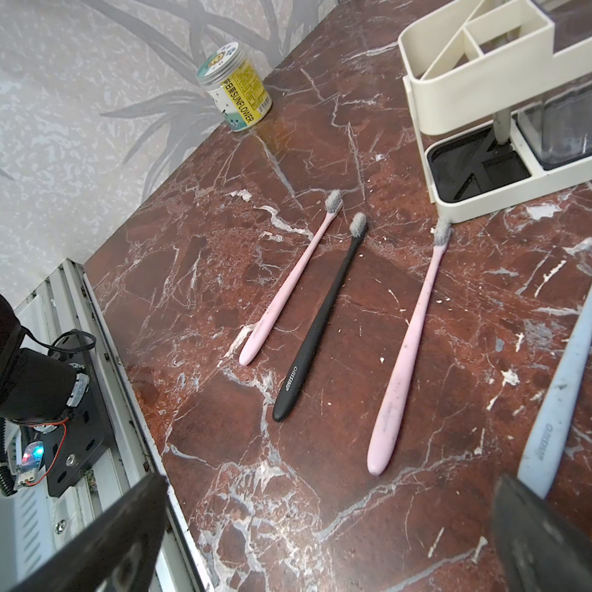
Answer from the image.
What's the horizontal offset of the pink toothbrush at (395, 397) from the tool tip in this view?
That's 0.044 metres to the right.

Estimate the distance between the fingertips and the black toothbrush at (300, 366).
0.169 metres.

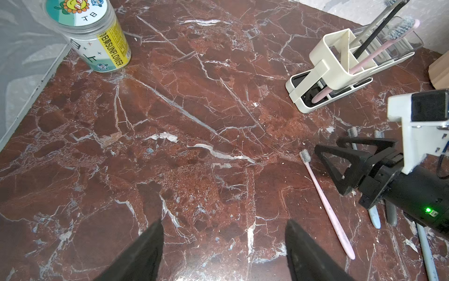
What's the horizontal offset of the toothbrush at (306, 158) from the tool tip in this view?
That's 0.163 metres to the right.

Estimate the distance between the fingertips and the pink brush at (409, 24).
0.259 metres.

